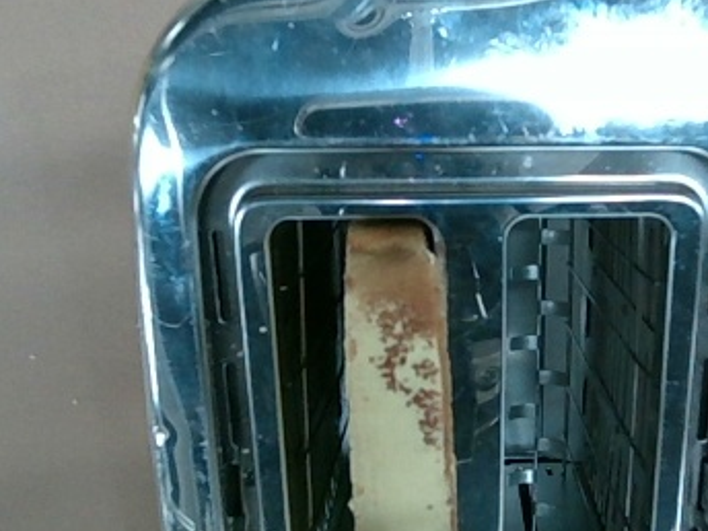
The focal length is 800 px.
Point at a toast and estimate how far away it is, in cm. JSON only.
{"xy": [400, 451], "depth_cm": 14.1}
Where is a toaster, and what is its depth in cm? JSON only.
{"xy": [478, 60], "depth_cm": 16.3}
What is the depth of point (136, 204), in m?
0.173
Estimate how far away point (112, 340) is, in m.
0.366
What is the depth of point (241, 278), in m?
0.175
